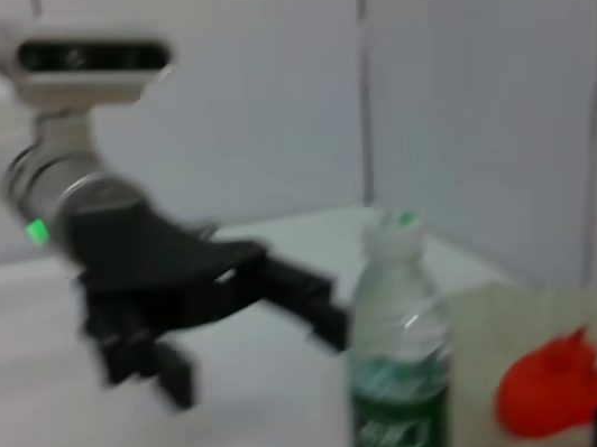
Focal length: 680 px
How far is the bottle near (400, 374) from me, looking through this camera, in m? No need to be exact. 0.37 m.
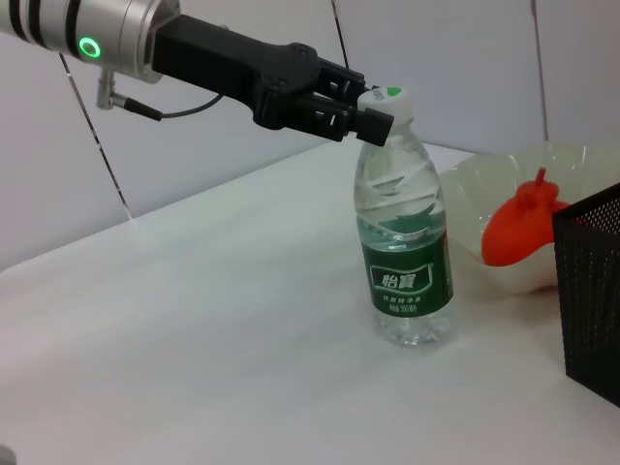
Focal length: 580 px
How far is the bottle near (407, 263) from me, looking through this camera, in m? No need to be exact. 0.39 m.
